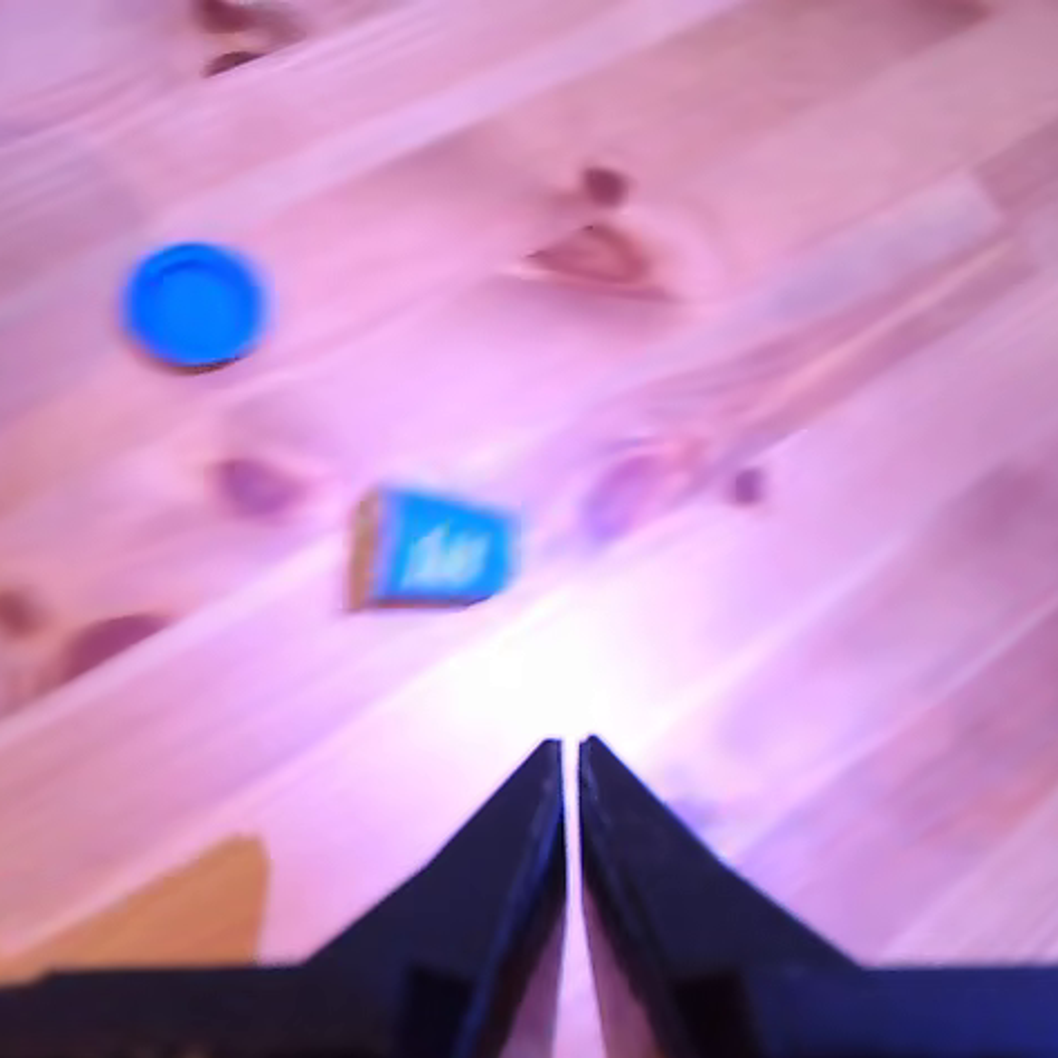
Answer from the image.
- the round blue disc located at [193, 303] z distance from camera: 28.6 cm
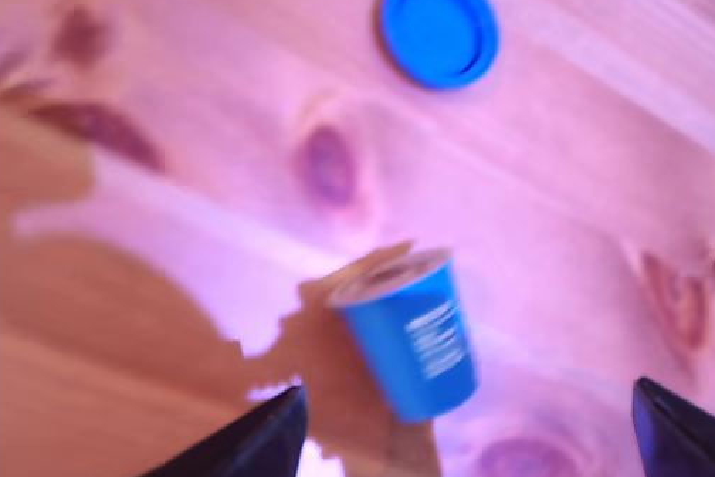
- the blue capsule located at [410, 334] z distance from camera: 15.5 cm
